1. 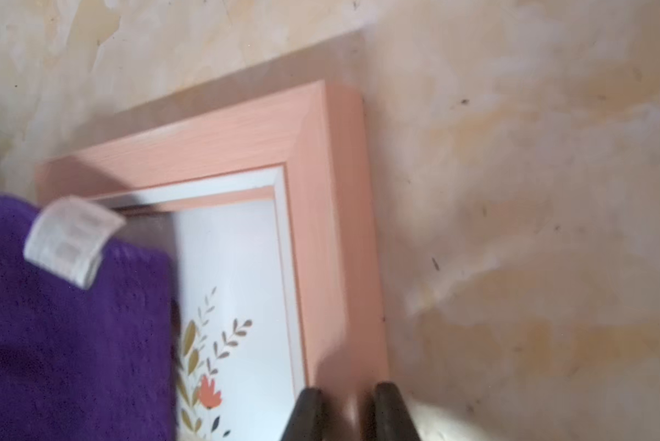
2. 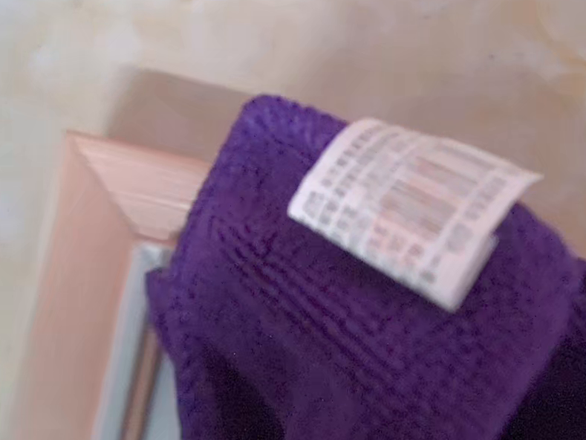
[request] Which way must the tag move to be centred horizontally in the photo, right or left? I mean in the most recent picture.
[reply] Left.
